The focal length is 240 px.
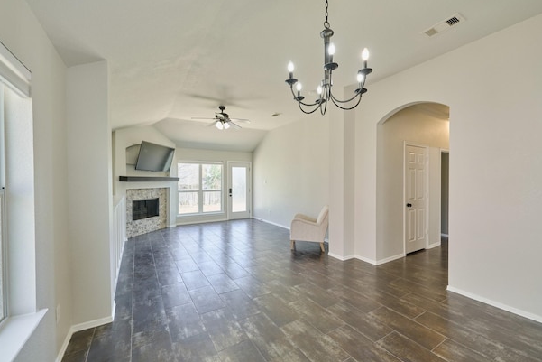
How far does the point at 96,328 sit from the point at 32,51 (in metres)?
2.32

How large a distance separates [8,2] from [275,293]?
3162 millimetres

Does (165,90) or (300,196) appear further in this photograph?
(300,196)

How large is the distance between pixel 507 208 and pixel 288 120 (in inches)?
180

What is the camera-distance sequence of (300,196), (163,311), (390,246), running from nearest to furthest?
(163,311)
(390,246)
(300,196)

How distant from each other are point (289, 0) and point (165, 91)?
2.38 meters

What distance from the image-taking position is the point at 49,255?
168 centimetres

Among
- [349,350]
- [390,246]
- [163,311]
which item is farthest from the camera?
[390,246]

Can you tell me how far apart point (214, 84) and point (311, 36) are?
178cm

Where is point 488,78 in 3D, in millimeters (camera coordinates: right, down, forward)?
(2383, -1118, 2606)

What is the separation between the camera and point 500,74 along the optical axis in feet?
8.25

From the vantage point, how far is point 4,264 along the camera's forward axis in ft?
4.60

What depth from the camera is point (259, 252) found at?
450cm

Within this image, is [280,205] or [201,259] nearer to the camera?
[201,259]

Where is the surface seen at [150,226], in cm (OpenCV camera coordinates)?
(-316, 118, 621)

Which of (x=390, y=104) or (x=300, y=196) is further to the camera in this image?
(x=300, y=196)

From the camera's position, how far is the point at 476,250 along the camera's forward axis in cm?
274

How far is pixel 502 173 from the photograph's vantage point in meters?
2.52

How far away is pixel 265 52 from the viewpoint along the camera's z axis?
9.24 ft

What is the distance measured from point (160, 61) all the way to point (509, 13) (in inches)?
136

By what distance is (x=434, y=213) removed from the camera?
15.8 feet

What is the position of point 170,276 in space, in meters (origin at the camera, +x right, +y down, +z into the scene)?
(-1.44, 1.37, 3.40)

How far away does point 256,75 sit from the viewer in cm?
342
